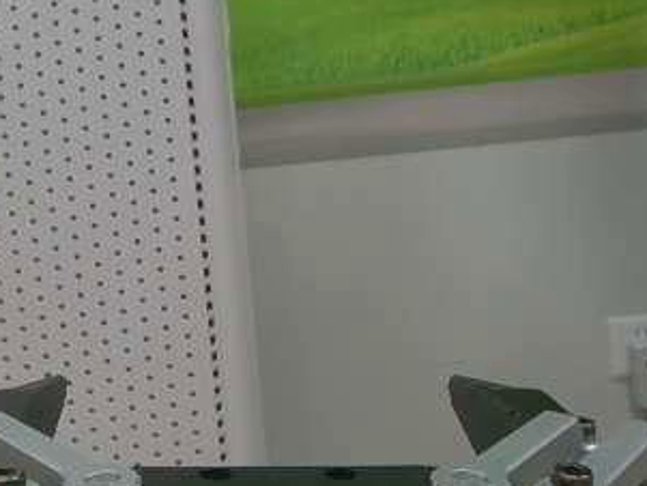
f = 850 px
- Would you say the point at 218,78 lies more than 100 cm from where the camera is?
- No.
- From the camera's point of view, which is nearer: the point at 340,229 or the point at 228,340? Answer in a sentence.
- Looking at the point at 340,229 and the point at 228,340, the camera sits closer to the point at 228,340.
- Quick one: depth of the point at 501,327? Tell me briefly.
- The depth at the point at 501,327 is 121.5 cm.
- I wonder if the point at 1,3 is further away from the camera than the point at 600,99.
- No.
